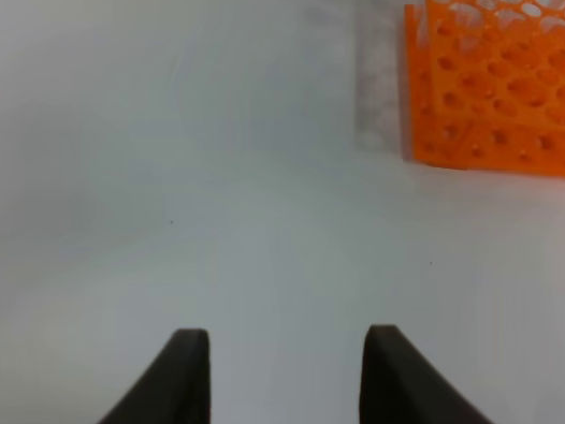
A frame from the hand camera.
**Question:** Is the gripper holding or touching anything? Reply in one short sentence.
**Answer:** No, the gripper doesn't appear to be holding anything.

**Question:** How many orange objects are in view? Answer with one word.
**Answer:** One

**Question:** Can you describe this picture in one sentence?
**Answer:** Two dark gripper fingers reach over a plain pale grey surface, with a bright orange object full of round holes or dimples in the upper right corner.

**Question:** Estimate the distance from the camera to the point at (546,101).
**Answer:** 489 mm

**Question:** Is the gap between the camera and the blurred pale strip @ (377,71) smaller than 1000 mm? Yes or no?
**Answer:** yes

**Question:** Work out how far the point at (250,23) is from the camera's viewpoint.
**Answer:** 547 mm

